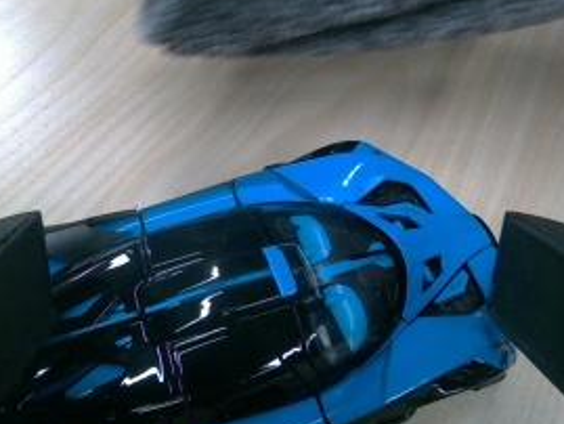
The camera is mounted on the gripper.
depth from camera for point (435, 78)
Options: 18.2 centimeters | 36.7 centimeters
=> 18.2 centimeters
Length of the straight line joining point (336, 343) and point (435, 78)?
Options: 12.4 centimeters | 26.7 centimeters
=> 12.4 centimeters
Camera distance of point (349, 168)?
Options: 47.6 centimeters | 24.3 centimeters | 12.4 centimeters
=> 12.4 centimeters
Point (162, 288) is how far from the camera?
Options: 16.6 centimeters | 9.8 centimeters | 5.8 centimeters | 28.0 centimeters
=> 9.8 centimeters
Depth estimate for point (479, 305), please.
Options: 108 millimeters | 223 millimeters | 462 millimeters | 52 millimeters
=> 108 millimeters
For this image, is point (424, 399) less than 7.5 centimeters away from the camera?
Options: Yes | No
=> No
